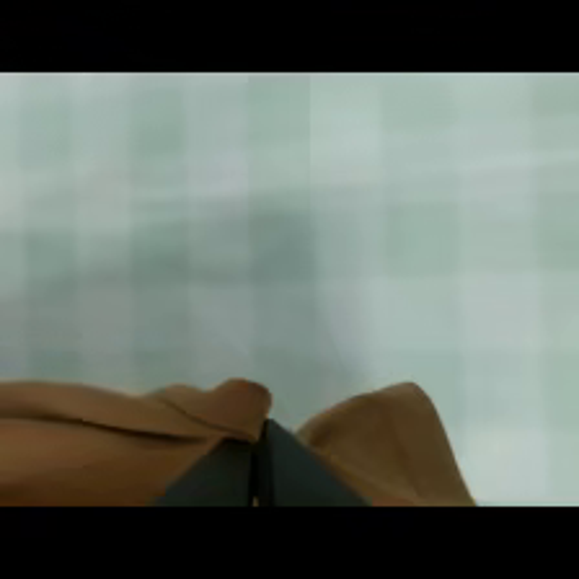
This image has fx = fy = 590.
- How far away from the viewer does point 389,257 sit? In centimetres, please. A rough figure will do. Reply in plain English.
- The depth is 35 cm.
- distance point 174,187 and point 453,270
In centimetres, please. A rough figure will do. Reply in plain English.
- About 18 cm.
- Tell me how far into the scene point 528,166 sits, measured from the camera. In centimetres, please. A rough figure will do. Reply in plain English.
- Maybe 32 cm.
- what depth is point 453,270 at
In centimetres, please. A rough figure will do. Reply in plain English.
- Roughly 34 cm from the viewpoint.
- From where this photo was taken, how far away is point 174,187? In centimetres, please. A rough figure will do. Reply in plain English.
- 38 cm, roughly.
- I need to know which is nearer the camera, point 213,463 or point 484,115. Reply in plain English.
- It's point 213,463.
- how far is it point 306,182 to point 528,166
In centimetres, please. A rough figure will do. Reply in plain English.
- Roughly 12 cm in a straight line.
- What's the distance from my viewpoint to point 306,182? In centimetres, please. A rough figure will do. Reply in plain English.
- 36 cm, roughly.
